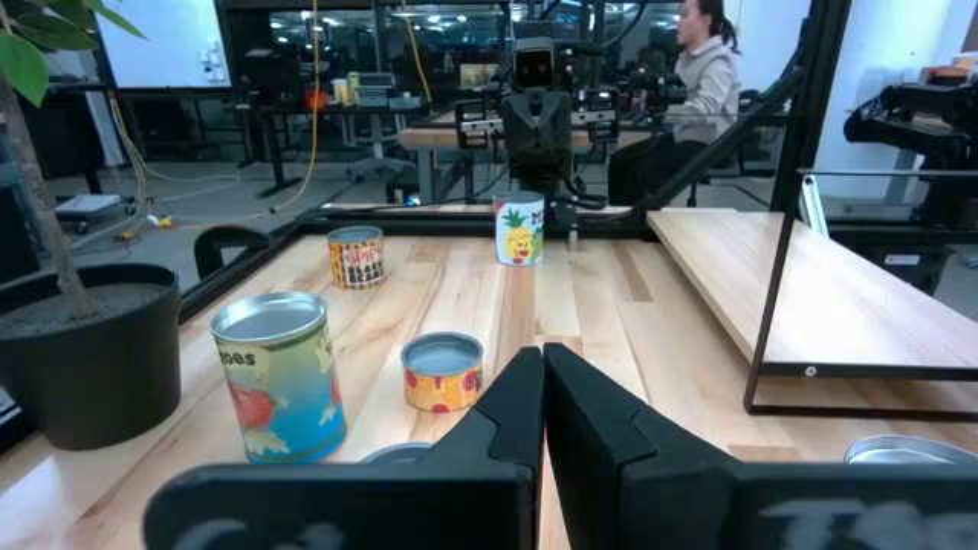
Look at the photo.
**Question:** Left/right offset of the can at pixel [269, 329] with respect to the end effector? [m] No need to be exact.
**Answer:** 0.15 m left

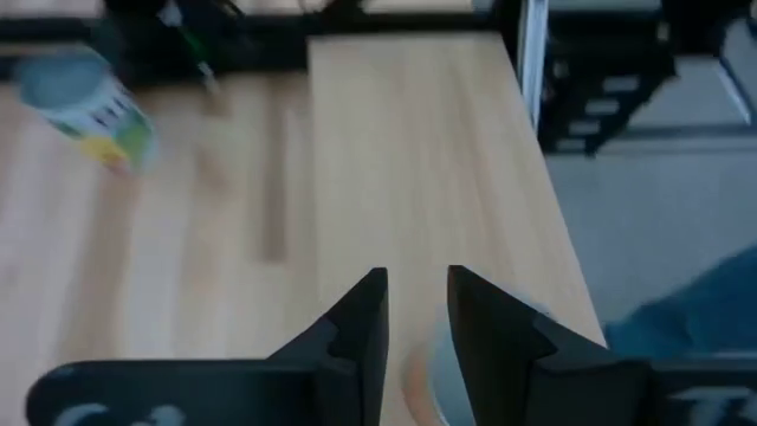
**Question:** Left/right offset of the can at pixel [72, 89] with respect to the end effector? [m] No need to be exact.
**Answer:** 0.25 m left

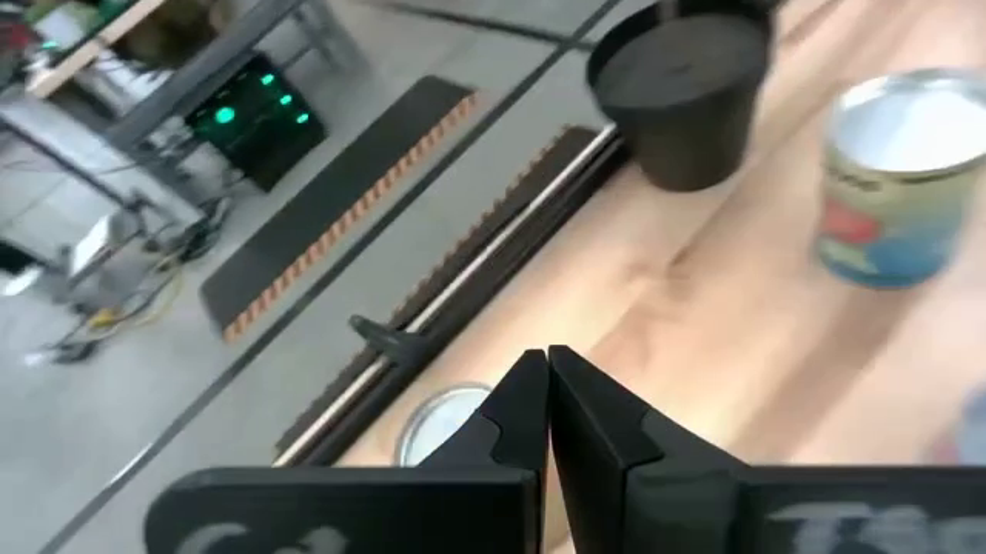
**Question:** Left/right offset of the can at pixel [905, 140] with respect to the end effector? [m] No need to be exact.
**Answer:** 0.18 m right

